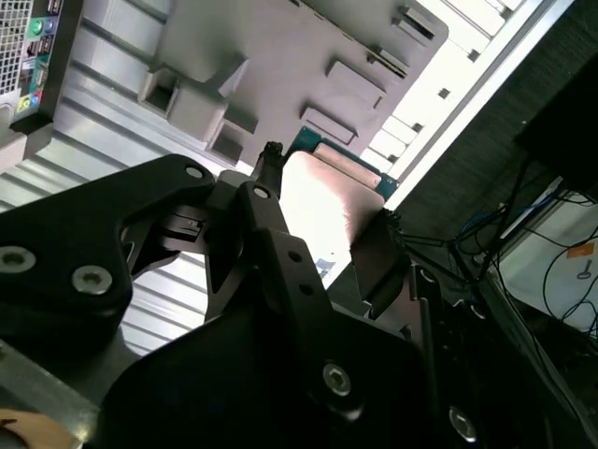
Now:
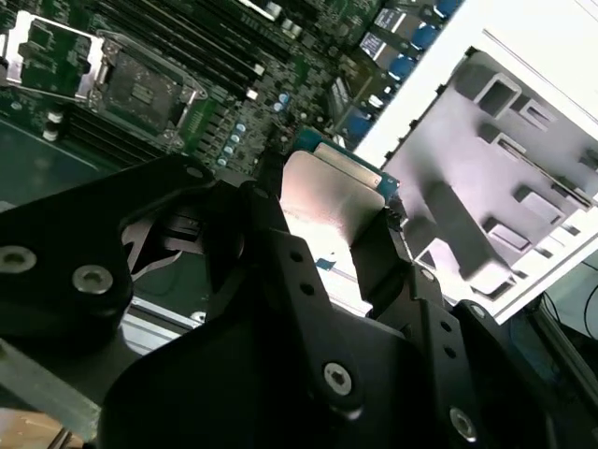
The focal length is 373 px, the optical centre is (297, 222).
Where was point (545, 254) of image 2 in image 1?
[387, 158]
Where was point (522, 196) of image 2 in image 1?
[329, 70]
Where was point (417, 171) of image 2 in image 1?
[199, 40]
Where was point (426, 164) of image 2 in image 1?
[207, 29]
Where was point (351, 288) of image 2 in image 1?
hidden
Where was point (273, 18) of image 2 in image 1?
out of view
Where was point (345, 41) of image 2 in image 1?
out of view
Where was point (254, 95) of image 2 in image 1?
out of view
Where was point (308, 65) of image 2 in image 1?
out of view
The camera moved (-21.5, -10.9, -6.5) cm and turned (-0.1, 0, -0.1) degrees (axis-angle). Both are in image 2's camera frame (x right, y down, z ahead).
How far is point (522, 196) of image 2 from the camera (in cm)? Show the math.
Same point in image 1: (329, 70)
Lens distortion: small
Corrected for the turn = (329, 70) rotated by (0.1, 0, 0.1) degrees = (329, 69)
Parallax in x = 329 − 522 = -193 px
Pixels from centre = 329 − 297 = 32 px
Depth = (focal length × move right − pixels from centre × move ahead) / parallax = (373 × (-21.5) − 32 × (-6.5)) / (-193) = (-8019.5 − (-208)) / (-193) = -7811.5 / (-193) = 40.5 cm
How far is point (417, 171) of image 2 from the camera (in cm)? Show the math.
Same point in image 1: (199, 40)
Lens distortion: small
Corrected for the turn = (199, 40) rotated by (0.1, 0, 0.1) degrees = (199, 39)
Parallax in x = 199 − 417 = -218 px
Pixels from centre = 199 − 297 = -98 px
Depth = (focal length × move right − pixels from centre × move ahead) / parallax = (373 × (-21.5) − (-98) × (-6.5)) / (-218) = (-8019.5 − 637) / (-218) = -8656.5 / (-218) = 39.7 cm
